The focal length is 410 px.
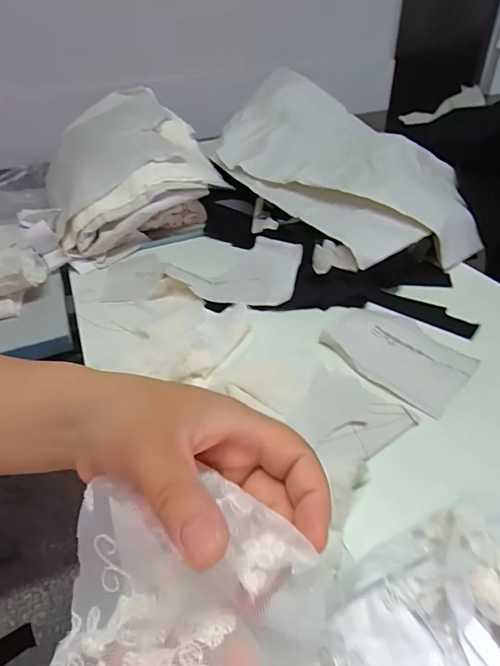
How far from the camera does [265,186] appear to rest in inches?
26.35

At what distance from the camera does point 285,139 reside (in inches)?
27.98

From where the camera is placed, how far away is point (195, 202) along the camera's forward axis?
0.72 meters

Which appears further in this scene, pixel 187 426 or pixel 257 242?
pixel 257 242

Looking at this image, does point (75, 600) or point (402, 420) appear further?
point (402, 420)

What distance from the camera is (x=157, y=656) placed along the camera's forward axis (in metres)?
0.15

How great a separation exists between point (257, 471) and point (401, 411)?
0.783 feet

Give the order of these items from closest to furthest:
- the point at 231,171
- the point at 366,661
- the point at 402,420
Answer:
the point at 366,661
the point at 402,420
the point at 231,171

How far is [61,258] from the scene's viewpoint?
2.138 feet

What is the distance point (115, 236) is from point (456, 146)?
694 mm

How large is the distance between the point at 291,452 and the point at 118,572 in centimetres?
9.4

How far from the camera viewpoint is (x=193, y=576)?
0.562 ft

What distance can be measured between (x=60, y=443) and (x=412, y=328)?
16.23 inches

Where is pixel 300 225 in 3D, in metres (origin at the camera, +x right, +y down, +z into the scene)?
(0.072, -0.154, 0.597)

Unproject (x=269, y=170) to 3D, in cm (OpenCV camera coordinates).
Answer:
(3.3, -27.0, 69.0)

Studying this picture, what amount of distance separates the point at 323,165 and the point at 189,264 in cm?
25.6

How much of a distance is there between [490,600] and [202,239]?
638mm

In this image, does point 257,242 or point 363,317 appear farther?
point 257,242

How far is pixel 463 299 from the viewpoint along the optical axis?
0.54 meters

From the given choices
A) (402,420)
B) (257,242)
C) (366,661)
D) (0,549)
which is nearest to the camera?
(366,661)

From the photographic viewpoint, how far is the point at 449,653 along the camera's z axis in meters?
0.17

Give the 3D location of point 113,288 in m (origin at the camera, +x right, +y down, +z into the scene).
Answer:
(-0.198, -0.064, 0.604)

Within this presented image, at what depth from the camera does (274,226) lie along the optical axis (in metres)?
0.65
